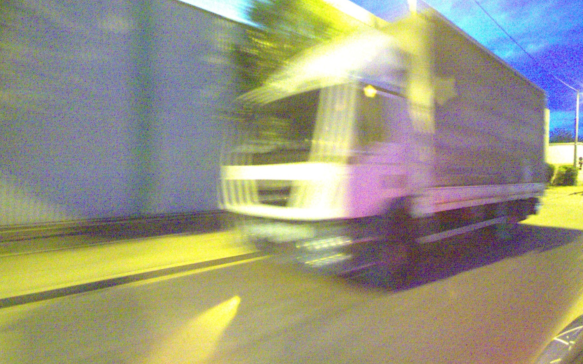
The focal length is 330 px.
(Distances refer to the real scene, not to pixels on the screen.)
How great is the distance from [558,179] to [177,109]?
36844mm

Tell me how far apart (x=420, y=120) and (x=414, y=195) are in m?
1.05

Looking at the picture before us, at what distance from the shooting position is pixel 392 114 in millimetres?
4438

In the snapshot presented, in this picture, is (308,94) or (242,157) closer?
(308,94)

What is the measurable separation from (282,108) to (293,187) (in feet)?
7.04

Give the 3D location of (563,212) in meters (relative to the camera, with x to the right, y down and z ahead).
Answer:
(10.65, 1.16, 12.95)

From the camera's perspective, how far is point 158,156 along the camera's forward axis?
355 inches

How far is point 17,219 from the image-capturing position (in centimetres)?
718

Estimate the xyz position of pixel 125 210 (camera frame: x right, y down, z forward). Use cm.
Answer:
(-419, 69, 853)

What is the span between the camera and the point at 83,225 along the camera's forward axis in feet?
24.8

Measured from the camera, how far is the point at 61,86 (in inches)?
298

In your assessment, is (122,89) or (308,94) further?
(122,89)

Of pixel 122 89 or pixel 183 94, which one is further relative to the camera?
pixel 183 94

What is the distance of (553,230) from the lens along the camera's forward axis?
8871 mm

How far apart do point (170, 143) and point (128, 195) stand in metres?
1.71

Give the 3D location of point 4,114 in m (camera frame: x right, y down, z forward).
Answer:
(-5.93, -1.34, 6.97)

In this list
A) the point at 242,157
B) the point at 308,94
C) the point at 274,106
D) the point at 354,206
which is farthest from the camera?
the point at 242,157

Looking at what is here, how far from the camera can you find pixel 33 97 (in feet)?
23.8

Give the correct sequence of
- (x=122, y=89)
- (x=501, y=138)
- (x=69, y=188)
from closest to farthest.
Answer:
(x=501, y=138) → (x=69, y=188) → (x=122, y=89)

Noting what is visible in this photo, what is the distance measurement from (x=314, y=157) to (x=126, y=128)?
642 centimetres

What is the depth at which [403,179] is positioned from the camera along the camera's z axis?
4.62m

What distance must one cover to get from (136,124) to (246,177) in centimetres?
511

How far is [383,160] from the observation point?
4303 mm
